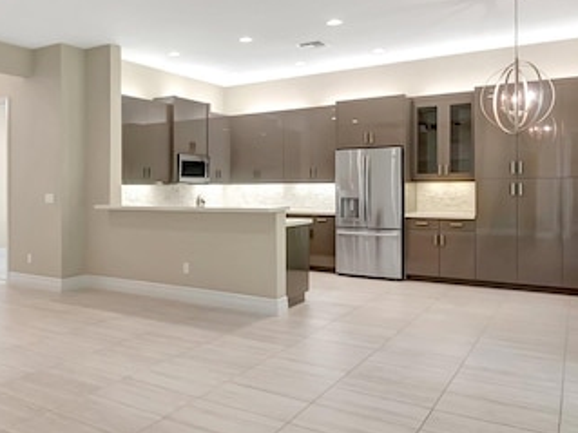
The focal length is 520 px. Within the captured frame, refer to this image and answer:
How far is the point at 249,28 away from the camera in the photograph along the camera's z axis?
5677 mm

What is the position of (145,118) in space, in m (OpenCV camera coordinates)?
(-1.96, -1.33, 6.73)

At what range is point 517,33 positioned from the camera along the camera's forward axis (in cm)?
637

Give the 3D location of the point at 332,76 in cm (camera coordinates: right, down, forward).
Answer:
(63, -218, 806)

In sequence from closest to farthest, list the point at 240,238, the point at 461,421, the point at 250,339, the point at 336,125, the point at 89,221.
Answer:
the point at 461,421
the point at 250,339
the point at 240,238
the point at 89,221
the point at 336,125

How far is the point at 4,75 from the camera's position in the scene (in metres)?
6.28

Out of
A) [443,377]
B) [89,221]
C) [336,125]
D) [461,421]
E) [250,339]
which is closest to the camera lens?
[461,421]

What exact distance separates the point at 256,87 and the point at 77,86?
3.34 meters

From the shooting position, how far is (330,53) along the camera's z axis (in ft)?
23.0

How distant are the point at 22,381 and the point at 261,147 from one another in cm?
555

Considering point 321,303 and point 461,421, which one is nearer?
point 461,421

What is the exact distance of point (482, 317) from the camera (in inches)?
207

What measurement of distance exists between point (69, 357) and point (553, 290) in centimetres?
542

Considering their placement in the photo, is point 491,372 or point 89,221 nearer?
point 491,372

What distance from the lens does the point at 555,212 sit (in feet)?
20.9

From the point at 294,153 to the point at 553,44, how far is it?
356 centimetres

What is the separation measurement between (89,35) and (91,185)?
72.8 inches

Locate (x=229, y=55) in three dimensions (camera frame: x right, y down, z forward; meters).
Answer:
(-0.84, -2.21, 6.88)

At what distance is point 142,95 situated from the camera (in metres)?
7.13

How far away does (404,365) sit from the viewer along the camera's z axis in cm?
385

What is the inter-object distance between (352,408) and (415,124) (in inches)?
192

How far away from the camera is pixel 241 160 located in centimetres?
836

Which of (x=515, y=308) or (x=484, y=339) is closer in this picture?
(x=484, y=339)
